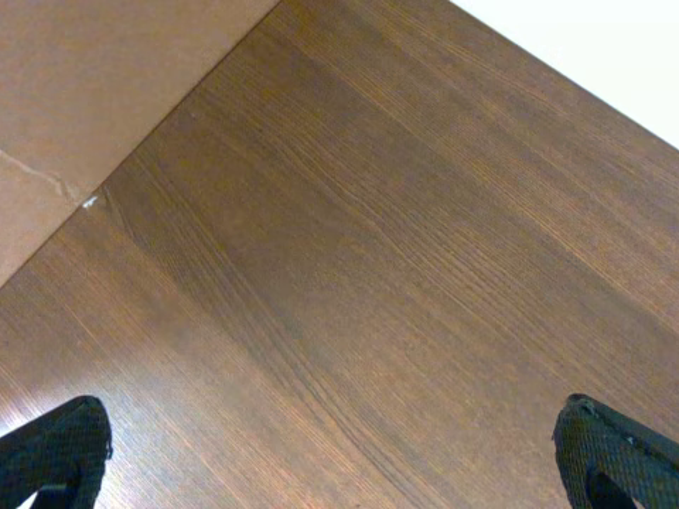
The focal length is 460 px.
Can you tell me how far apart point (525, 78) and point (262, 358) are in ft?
1.296

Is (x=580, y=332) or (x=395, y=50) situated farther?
(x=395, y=50)

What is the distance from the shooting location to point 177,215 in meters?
0.493

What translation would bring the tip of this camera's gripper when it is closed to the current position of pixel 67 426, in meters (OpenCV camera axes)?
(-0.047, -0.003, -0.014)

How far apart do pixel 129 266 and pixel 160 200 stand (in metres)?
0.079

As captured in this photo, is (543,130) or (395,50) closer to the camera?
(543,130)

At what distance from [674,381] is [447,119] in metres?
0.321

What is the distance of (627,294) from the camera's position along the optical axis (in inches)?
16.53

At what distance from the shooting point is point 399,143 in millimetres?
481

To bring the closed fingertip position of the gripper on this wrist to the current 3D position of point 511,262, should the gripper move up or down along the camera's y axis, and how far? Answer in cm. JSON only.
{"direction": "up", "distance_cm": 2.6}

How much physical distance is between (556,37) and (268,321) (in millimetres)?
397

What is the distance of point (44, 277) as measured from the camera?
0.496 meters

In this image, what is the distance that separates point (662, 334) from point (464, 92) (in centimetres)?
30.0

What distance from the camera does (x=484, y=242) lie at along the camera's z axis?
446mm

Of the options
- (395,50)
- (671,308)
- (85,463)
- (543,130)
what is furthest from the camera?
(395,50)

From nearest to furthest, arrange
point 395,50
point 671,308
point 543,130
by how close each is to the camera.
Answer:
point 671,308 → point 543,130 → point 395,50

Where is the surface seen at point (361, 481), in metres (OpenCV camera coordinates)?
(0.020, 0.205, 0.412)

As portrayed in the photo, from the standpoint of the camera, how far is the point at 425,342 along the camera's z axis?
432 millimetres

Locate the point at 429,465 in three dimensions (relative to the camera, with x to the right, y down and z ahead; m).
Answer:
(0.080, 0.189, 0.408)

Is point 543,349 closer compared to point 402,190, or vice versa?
point 543,349

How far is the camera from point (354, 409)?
426mm

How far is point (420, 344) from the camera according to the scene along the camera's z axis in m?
0.432

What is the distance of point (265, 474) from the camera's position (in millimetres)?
423

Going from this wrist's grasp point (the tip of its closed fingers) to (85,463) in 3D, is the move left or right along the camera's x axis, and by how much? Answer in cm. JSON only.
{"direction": "left", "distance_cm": 4.7}

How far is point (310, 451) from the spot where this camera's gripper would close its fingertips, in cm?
36.0

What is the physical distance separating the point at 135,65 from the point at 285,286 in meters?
0.261

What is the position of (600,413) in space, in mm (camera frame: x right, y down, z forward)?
(47, 29, 82)
